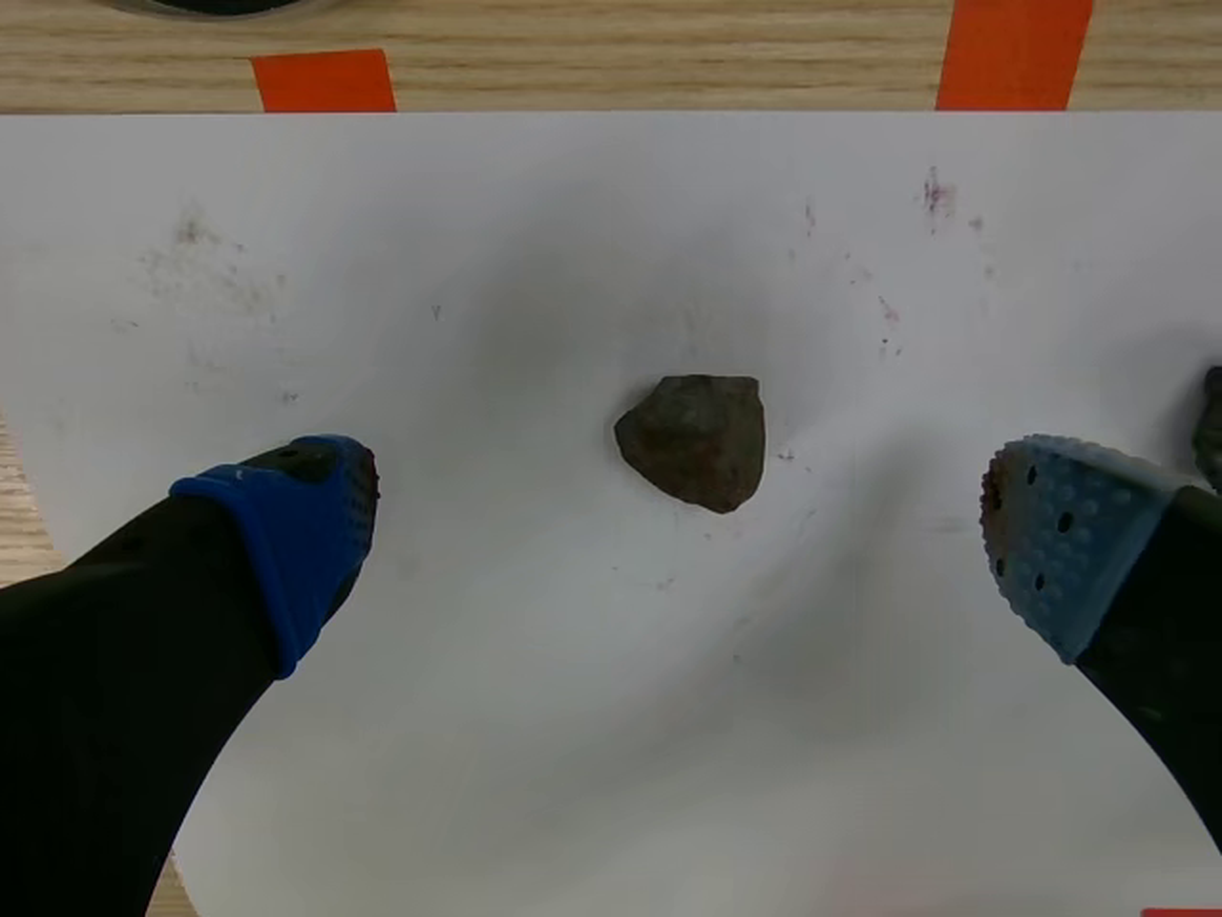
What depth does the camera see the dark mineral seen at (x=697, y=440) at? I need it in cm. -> 11.8 centimetres.
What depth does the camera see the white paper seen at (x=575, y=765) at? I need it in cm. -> 17.9 centimetres.
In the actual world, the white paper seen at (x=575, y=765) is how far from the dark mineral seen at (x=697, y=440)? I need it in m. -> 0.100 metres.
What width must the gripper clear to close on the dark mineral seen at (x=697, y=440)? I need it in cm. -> 2.5 centimetres.
